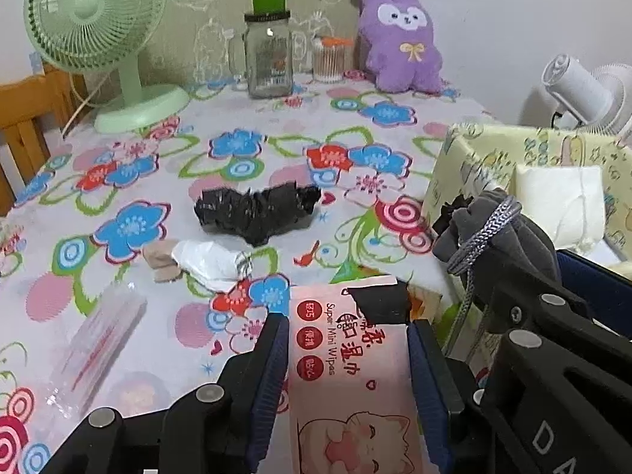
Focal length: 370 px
Operator: Vertically in the frame, which direction is the green desk fan from the crumpled white wrapper: down or up?
Robot: up
Operator: Thinking about the purple plush toy, would the black crumpled bag near <257, 207> need to go farther away from the camera or closer to the camera to end up in the same spot?
Robot: farther
Operator: Is the black crumpled bag near <257, 207> narrow enough to fit between fingers with a 0.028m opening? True or false?
Robot: false
Operator: Which direction in the image, down or up, should the black crumpled bag near <257, 207> be moved toward the purple plush toy?
Robot: up
Operator: In the picture, would the green desk fan be moved right or left to get to the crumpled white wrapper?
Robot: right
Operator: To get to the green desk fan, which way along the depth axis does the purple plush toy move, closer to the camera or farther from it?
Robot: closer
Operator: To bring the crumpled white wrapper to the purple plush toy, is the motion to the right or to the left in the image?
Robot: right
